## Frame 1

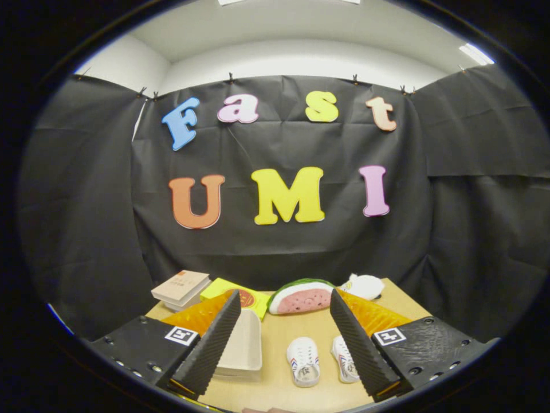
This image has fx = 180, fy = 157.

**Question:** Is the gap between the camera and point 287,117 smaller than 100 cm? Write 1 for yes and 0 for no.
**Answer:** 1

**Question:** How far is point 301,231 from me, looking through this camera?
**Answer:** 87.9 cm

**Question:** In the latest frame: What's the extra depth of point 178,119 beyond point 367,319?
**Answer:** 79.2 cm

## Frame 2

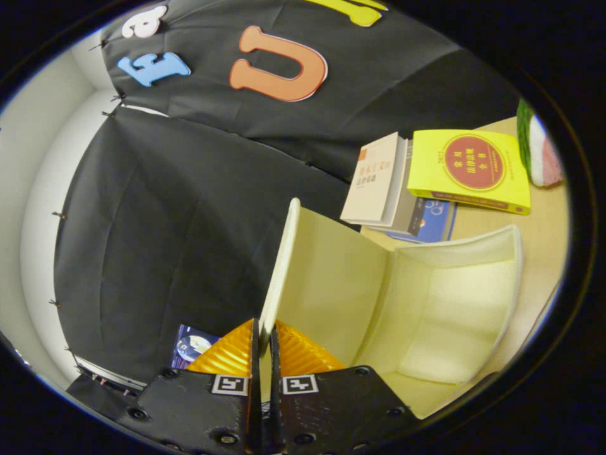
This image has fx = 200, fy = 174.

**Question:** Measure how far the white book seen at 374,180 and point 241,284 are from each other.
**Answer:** 68.1 cm

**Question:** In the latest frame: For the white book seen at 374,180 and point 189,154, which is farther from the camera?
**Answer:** point 189,154

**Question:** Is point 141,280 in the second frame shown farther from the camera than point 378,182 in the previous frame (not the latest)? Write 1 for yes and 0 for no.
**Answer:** 0

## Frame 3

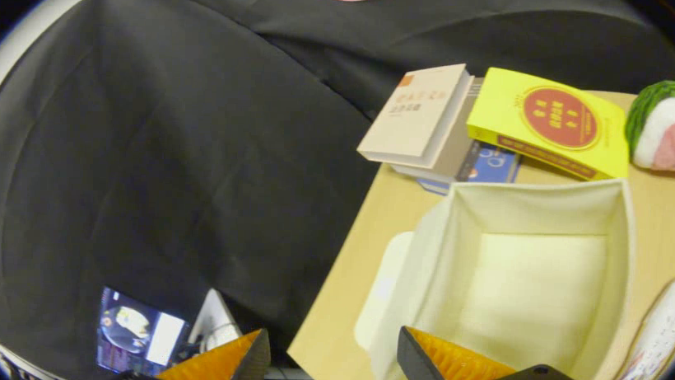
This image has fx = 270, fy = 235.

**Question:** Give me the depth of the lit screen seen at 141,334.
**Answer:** 43.5 cm

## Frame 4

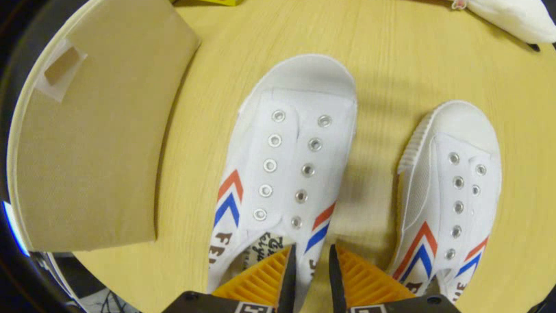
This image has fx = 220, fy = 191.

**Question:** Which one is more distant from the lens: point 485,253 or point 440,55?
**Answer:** point 440,55

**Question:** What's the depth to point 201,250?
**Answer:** 16.9 cm

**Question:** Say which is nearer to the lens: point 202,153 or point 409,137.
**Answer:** point 409,137

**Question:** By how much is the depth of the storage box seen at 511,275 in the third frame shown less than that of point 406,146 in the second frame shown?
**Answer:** 14.8 cm

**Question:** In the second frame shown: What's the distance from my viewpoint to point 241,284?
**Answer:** 80.0 cm

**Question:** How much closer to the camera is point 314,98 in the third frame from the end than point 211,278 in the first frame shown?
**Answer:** 37.5 cm

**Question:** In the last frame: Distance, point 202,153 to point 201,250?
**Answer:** 9.6 cm

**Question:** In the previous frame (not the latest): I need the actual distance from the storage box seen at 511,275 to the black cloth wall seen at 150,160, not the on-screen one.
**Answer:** 84.3 cm

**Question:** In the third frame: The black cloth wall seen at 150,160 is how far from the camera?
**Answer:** 59.9 cm

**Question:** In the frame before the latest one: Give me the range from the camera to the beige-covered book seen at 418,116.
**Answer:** 44.3 cm

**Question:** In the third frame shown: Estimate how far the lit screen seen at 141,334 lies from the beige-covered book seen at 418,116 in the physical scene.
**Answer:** 86.5 cm

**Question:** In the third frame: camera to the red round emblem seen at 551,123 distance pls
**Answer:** 28.2 cm

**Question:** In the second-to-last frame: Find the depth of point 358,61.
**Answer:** 68.7 cm

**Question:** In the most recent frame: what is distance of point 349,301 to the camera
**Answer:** 7.3 cm

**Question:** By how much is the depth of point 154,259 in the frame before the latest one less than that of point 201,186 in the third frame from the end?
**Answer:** 13.8 cm

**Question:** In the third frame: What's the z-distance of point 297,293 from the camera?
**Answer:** 87.3 cm

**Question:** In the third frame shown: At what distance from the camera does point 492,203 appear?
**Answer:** 25.6 cm

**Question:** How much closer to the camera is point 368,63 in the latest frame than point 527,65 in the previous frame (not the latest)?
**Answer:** 23.6 cm

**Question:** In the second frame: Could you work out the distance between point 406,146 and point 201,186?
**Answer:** 76.3 cm

